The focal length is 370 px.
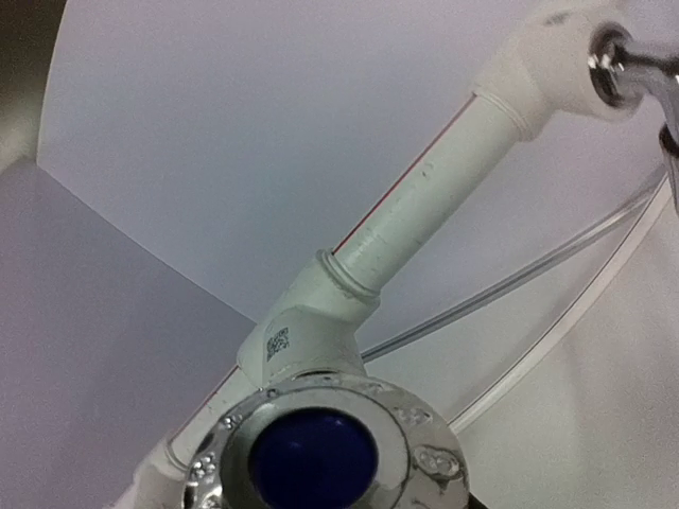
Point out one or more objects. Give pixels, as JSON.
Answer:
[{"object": "shiny silver faucet", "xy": [324, 452]}, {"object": "clear tube", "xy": [530, 277]}]

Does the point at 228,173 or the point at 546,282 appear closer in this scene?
the point at 546,282

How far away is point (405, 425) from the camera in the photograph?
8.3cm

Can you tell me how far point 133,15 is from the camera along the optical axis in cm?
43.1

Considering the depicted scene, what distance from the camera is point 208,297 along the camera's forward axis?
2.840 feet

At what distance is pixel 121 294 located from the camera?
0.72 meters

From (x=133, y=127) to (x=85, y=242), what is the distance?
1.026 ft

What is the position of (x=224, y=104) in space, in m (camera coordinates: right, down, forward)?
(-0.168, -0.236, 0.523)

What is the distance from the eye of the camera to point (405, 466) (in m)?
0.07

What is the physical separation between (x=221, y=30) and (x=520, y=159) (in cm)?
47.2

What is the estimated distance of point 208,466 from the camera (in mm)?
82

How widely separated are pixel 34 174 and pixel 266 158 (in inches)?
24.79

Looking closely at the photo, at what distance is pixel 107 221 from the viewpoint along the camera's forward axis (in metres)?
0.77

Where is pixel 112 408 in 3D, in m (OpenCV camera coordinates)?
(-0.428, 0.301, 0.585)

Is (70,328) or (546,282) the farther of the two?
(70,328)

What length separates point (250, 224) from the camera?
26.90 inches

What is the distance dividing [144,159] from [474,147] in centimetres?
67.0

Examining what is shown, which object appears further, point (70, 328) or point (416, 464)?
point (70, 328)
